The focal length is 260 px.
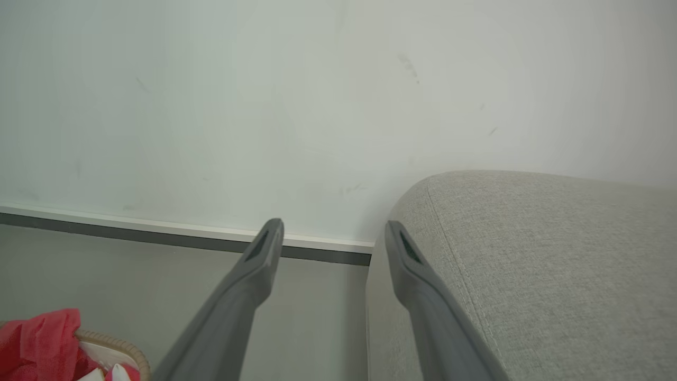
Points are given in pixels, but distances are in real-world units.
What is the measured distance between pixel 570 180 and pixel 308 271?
0.497 m

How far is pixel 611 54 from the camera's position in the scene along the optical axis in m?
0.343

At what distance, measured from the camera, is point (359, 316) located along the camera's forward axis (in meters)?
0.526

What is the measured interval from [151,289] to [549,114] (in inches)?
31.80

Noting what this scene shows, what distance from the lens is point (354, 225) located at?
0.565 m

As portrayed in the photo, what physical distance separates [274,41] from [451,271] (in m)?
0.384

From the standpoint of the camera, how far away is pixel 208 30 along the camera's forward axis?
0.368 meters

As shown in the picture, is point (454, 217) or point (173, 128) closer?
point (454, 217)

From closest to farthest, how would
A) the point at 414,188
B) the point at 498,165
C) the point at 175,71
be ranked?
the point at 414,188 < the point at 175,71 < the point at 498,165

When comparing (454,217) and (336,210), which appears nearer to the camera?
(454,217)

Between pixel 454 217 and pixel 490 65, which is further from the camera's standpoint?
pixel 490 65

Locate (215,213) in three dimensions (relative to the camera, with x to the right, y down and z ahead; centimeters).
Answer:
(-26.7, 0.5, 57.1)

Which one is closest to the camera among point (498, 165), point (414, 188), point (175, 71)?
point (414, 188)

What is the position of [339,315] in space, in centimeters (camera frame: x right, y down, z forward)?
(0.6, 21.2, 52.3)

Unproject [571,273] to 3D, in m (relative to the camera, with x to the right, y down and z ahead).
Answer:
(0.168, 0.044, 0.177)

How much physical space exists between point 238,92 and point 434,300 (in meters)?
0.449

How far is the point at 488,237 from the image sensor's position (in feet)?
0.720

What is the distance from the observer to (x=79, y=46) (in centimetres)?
38.6

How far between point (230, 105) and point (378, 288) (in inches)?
14.67

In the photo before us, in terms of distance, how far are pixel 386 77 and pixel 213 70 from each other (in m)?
0.269

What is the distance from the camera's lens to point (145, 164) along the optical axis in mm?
506

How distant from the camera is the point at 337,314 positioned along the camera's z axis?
525 mm

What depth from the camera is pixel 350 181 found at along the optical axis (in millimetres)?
502
